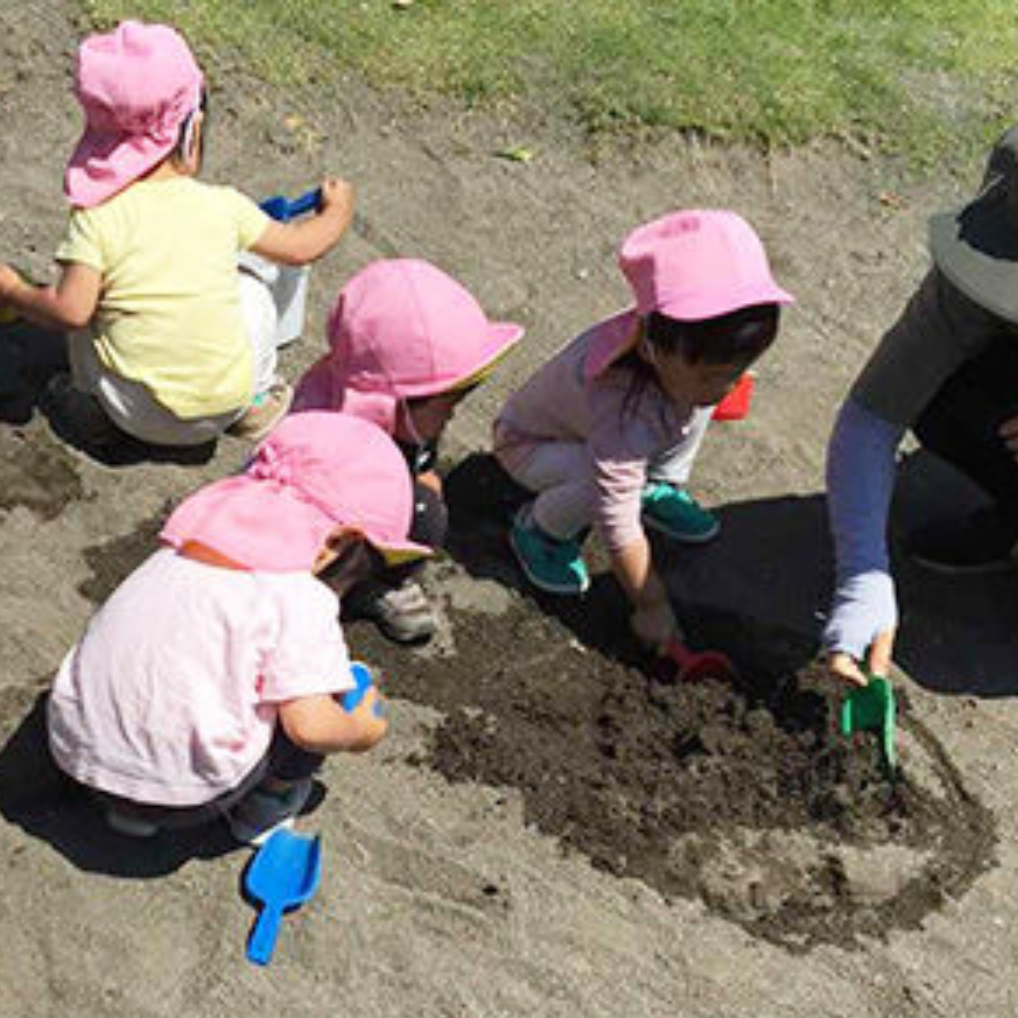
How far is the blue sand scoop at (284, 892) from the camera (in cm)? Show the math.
Opposite edges: (321, 837), (245, 952)
True span: about 28.5 cm
Span in the image = sqrt((321 - 245)^2 + (952 - 837)^2) = 138 px
Focal length: about 1820 px
Depth = focal length * true span / span in the image = 1820 * 28.5 / 138 = 375.9 cm
